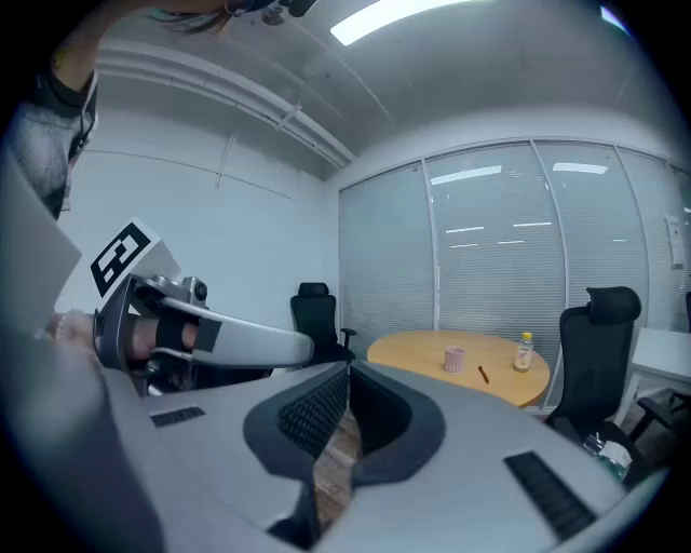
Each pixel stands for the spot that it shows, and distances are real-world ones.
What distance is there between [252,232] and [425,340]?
1767 millimetres

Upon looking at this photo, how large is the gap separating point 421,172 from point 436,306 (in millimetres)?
1296

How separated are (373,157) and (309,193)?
91.5 centimetres

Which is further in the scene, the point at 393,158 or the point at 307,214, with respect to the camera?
the point at 307,214

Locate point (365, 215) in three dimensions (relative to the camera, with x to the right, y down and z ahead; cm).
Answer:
(20.6, -74.5, 174.7)

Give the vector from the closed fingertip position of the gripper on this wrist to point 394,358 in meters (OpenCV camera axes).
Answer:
(0.256, 0.349, 0.686)

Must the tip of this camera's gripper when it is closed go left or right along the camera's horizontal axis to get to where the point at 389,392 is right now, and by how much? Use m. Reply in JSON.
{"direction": "right", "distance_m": 0.028}

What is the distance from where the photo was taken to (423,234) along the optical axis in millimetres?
1376

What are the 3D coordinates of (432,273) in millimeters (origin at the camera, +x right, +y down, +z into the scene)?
(752, -70, 1339)

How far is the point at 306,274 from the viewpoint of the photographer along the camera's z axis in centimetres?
188.5

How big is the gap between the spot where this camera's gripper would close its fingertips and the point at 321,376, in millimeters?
24

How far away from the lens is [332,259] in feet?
6.613

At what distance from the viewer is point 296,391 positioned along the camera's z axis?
0.066m

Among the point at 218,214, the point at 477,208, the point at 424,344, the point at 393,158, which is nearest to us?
the point at 424,344

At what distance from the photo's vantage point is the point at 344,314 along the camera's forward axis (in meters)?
1.924

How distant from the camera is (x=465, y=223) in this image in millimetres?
1147

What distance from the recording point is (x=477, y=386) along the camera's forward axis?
0.451 metres

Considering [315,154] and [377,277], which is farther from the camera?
[315,154]

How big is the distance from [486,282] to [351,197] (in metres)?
1.684

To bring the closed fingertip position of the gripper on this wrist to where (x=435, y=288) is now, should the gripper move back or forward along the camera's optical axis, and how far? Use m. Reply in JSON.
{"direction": "forward", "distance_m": 1.206}

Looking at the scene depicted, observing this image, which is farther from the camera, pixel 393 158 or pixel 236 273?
pixel 393 158

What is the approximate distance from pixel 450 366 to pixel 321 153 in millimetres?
2374

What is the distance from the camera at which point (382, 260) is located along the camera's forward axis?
5.342ft

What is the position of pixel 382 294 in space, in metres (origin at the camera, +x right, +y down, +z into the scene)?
(0.362, 0.129, 1.628)

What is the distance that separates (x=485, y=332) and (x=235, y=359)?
158.1cm

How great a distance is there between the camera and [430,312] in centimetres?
134.6

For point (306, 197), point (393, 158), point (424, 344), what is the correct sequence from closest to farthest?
point (424, 344) → point (393, 158) → point (306, 197)
